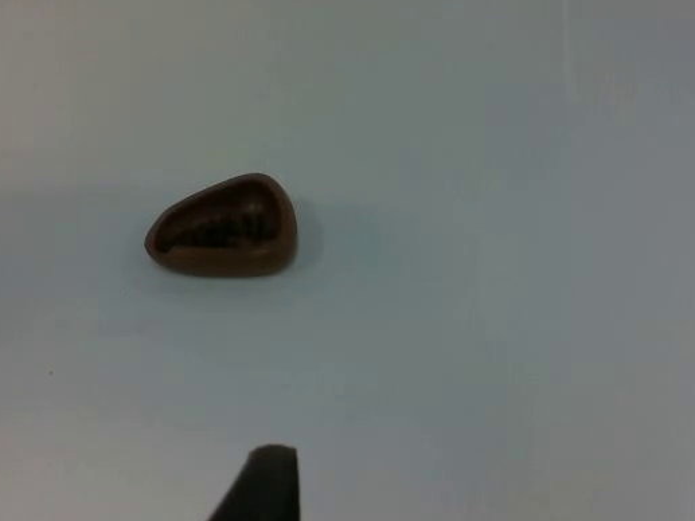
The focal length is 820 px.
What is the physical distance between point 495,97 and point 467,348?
0.230 meters

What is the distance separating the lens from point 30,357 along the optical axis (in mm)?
472

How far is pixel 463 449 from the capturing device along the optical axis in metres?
0.421

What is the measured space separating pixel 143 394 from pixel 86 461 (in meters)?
0.046

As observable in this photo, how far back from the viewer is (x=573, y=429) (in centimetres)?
42.6

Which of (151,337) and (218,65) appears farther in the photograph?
(218,65)

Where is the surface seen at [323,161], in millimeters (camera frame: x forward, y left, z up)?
(573, 17, 69)

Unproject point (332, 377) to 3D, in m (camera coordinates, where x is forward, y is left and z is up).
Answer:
(0.453, 0.008, -0.066)

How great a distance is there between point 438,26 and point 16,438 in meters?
0.450

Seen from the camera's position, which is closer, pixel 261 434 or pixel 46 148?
pixel 261 434

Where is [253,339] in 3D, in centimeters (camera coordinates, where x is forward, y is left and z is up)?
(47.4, 5.5, -4.6)

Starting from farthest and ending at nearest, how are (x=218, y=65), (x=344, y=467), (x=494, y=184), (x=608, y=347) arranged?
(x=218, y=65) > (x=494, y=184) > (x=608, y=347) > (x=344, y=467)

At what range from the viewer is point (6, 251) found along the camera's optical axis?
0.529 metres

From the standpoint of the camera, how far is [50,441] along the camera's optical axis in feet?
1.426

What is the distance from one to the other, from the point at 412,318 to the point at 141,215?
0.198 metres

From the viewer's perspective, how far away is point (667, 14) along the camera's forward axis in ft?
2.204

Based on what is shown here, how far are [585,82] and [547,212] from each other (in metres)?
0.142

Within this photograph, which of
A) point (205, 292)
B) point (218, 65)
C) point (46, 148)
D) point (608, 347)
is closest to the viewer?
point (608, 347)

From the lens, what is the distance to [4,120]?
2.034ft

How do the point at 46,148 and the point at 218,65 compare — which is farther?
the point at 218,65

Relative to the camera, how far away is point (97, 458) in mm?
427

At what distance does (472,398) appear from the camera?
1.446ft

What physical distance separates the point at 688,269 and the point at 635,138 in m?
0.120
